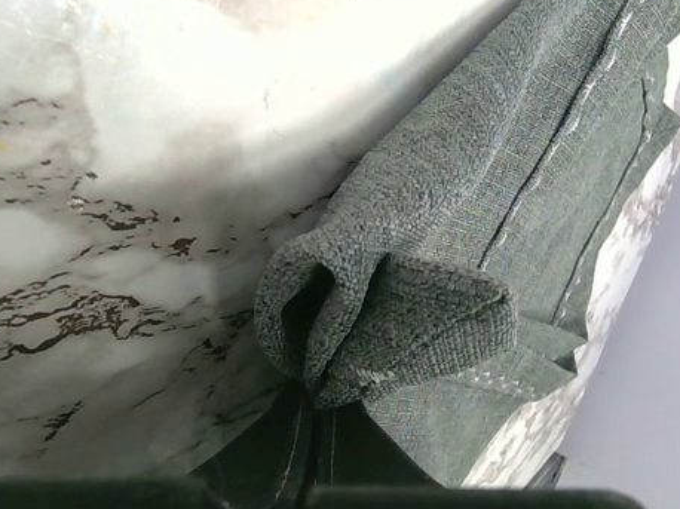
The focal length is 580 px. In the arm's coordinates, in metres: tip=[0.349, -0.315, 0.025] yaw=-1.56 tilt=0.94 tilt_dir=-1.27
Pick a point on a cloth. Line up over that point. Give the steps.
Cloth: at (429, 304)
Where the gripper would land: (304, 367)
Error right in the picture: about 0.003 m
Error up in the picture: about 0.034 m
Picture right, in the arm's axes = (cos(yaw), sin(yaw)) = (cos(-1.56), sin(-1.56)) = (0.011, -1.000)
Picture up, in the arm's axes = (-sin(yaw), cos(yaw)) = (1.000, 0.011)
Move = error right * picture right + error up * picture up = 0.003 * (0.011, -1.000) + 0.034 * (1.000, 0.011) = (0.034, -0.003) m
Goal = tip + move = (0.349, -0.315) + (0.034, -0.003) = (0.383, -0.318) m
Distance to move = sqrt(0.034^2 + (-0.003)^2) = 0.034 m
Already lined up (within 0.02 m)? 0.034 >= 0.02, so no
